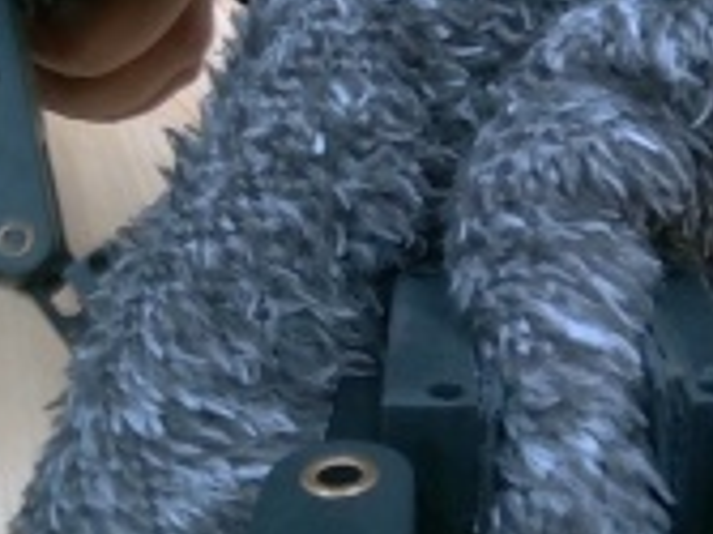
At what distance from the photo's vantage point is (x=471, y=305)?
0.085 meters

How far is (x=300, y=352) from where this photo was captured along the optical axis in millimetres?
90

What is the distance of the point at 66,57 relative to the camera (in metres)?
0.186

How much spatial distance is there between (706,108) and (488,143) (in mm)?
20

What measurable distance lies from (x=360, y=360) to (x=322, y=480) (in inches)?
0.86

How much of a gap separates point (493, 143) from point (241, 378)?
3.2cm

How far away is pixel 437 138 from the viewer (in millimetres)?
91

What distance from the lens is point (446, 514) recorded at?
75 millimetres

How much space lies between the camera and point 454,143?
0.299ft

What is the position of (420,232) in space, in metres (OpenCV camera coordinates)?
(0.007, -0.003, 0.092)

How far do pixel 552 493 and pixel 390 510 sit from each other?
16 millimetres

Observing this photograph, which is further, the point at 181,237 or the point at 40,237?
the point at 40,237

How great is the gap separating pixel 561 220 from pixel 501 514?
0.027 meters

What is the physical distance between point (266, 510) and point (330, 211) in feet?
0.105

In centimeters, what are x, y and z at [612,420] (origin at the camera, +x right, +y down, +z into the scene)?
(2.2, 1.3, 7.6)

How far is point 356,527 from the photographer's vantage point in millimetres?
64

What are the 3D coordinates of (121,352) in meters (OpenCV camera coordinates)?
(-0.022, 0.008, 0.091)

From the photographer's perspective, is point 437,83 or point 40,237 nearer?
point 437,83

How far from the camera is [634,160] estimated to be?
83 millimetres

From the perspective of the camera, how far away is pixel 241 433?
8.8cm
